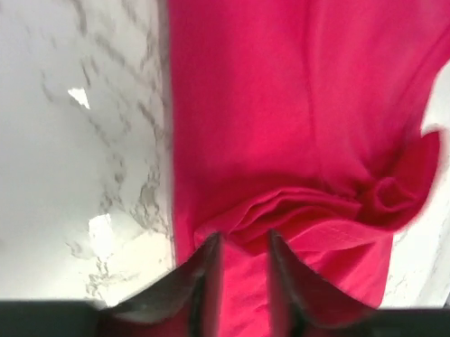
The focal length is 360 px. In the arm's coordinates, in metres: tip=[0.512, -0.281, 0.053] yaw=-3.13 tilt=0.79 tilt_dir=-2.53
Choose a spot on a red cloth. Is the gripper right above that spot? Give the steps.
Red cloth: at (304, 73)
Where the gripper would land: (216, 219)
Gap right in the image ≈ 0.056 m
Gap up in the image ≈ 0.058 m
Image right, in the arm's axes = (cos(yaw), sin(yaw)) = (cos(-3.13), sin(-3.13)) = (-1.000, -0.012)
Image up, in the arm's axes = (-sin(yaw), cos(yaw)) = (0.012, -1.000)
Move = gap right · image right + gap up · image up = 0.056 · (-1.000, -0.012) + 0.058 · (0.012, -1.000) = (-0.055, -0.059) m
New position = tip + move = (0.512, -0.281) + (-0.055, -0.059) = (0.457, -0.340) m
Distance to move = √((-0.055)² + (-0.059)²) = 0.081 m
Lined up (within 0.02 m)? 0.081 ≥ 0.02, so no
